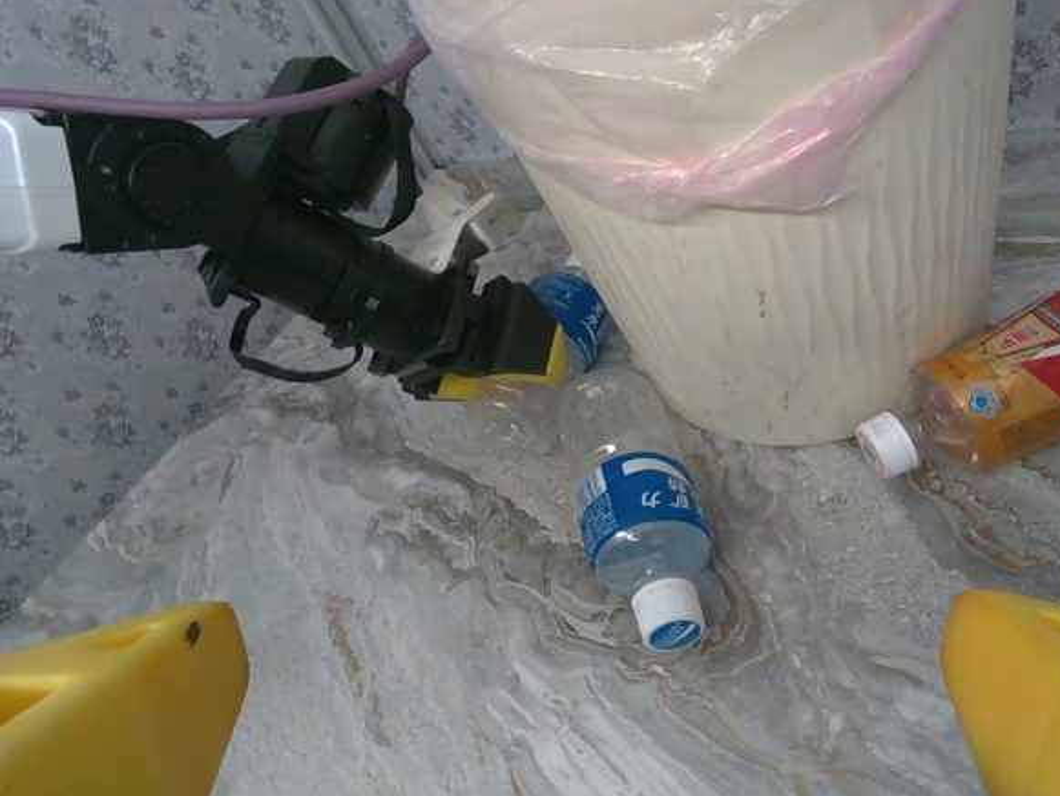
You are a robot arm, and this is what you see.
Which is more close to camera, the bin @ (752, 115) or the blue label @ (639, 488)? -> the bin
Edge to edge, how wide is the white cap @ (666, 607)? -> 1.2 inches
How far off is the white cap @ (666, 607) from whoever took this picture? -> 12.8 inches
